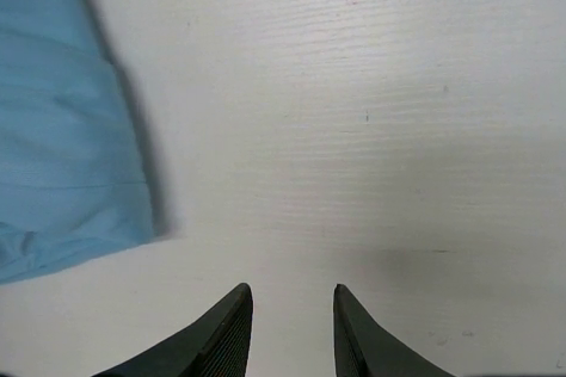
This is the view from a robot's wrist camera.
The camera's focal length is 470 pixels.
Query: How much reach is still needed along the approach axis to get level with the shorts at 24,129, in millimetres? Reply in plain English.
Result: The fingertips would draw even with the shorts at 24,129 after a forward move of 125 mm.
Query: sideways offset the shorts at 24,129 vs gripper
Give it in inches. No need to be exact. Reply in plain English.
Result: The lateral shift required before the jaws line up with the shorts at 24,129 is 6 in to the left.
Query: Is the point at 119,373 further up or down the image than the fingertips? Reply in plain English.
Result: In the image, the point at 119,373 appears further down.
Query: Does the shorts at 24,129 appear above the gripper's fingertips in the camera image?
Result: Yes.
